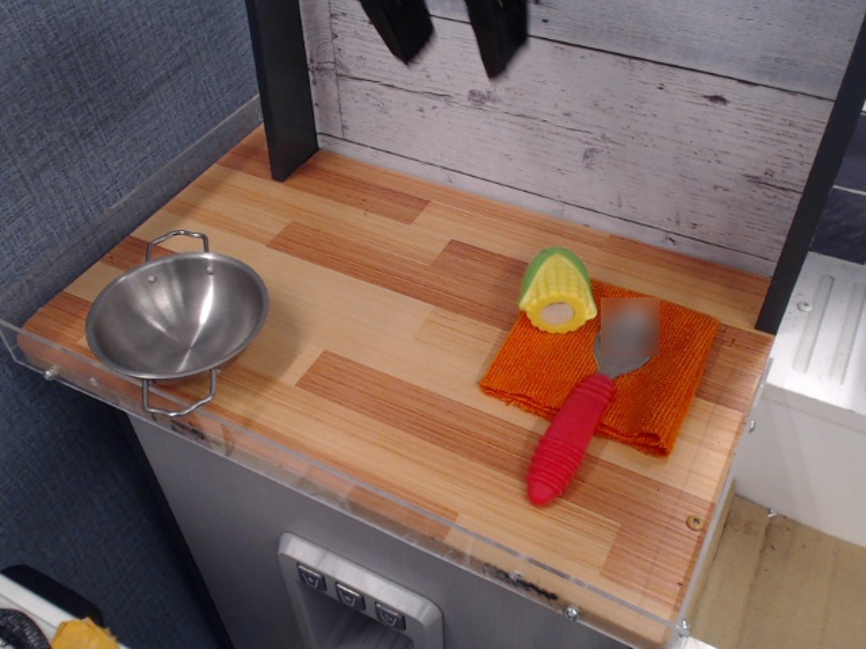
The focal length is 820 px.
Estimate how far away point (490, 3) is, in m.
0.348
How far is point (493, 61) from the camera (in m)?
0.378
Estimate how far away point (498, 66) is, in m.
0.379
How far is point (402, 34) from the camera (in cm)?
40.9
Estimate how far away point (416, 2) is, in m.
0.410
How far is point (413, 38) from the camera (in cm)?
41.6
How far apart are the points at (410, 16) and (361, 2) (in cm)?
2.8
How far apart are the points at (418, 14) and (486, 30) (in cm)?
6.7
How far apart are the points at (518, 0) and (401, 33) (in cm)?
7.9
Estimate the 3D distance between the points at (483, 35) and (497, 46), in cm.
0.8
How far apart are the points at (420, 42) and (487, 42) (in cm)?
6.4
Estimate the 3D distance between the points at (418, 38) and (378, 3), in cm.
3.6
